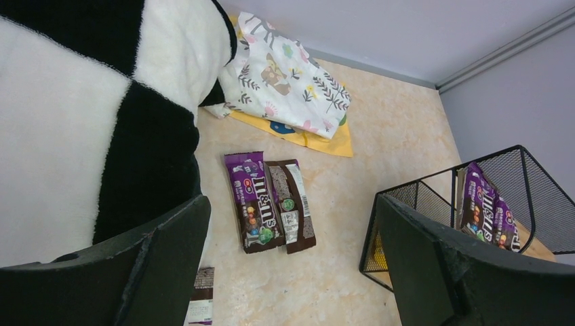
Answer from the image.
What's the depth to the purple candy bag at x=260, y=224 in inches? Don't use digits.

Sixteen inches

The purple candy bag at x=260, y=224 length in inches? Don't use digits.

Five inches

